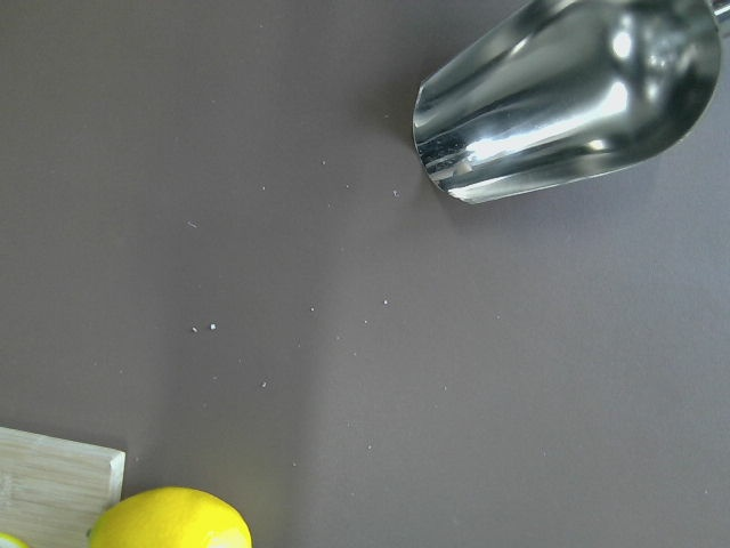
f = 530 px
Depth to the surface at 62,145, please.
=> 12.1 inches
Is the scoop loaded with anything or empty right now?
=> The scoop looks empty.
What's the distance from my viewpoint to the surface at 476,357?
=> 12.2 inches
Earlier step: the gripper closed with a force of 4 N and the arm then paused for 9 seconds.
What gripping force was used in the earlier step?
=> The gripper closed with a force of 4 N.
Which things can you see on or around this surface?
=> There is a shiny metal scoop, a yellow lemon-like fruit, part of a wooden board, part of another yellow item at the bottom left corner, and some tiny white specks.
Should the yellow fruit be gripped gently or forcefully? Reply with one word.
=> Gently
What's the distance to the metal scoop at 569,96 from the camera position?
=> 10.7 inches
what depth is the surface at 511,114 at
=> 10.9 inches
